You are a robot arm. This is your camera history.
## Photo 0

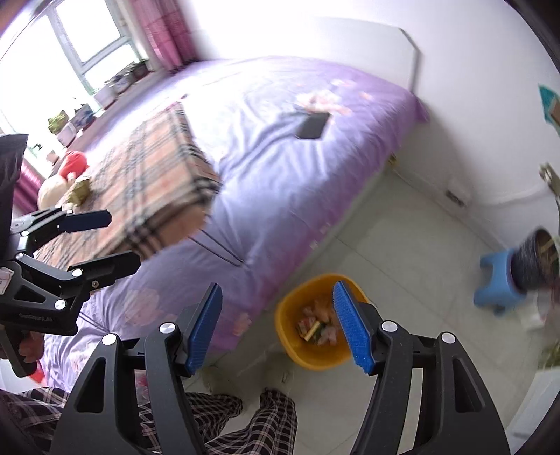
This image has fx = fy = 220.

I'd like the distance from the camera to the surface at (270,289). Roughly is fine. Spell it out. forty-nine centimetres
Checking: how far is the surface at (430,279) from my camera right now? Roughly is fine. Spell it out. seventy-seven centimetres
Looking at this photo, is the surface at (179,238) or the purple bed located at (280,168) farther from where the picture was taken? the purple bed located at (280,168)
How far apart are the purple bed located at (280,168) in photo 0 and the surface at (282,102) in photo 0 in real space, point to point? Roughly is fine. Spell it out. thirty-nine centimetres
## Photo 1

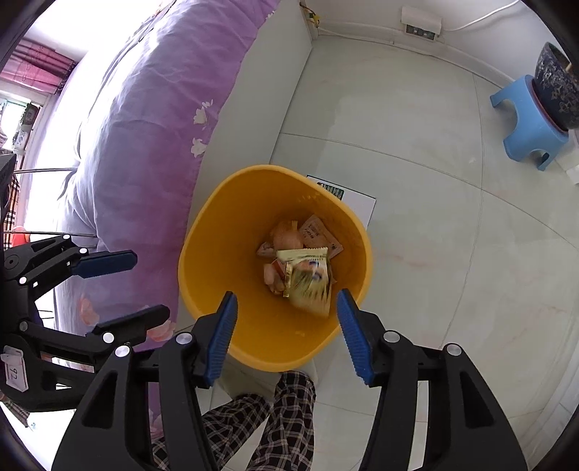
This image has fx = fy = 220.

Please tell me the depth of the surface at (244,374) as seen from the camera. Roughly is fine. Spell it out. sixty-one centimetres
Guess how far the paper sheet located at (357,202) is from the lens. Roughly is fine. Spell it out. forty-five centimetres
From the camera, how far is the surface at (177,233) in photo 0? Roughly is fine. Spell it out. twenty centimetres
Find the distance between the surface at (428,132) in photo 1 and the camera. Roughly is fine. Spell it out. fifty-two centimetres
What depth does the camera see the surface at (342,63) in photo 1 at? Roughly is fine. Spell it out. fifty-nine centimetres
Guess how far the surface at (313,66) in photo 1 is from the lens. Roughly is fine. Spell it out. sixty-two centimetres
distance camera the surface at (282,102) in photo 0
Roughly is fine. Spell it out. seventy-three centimetres
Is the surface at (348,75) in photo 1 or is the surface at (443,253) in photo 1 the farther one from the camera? the surface at (348,75) in photo 1
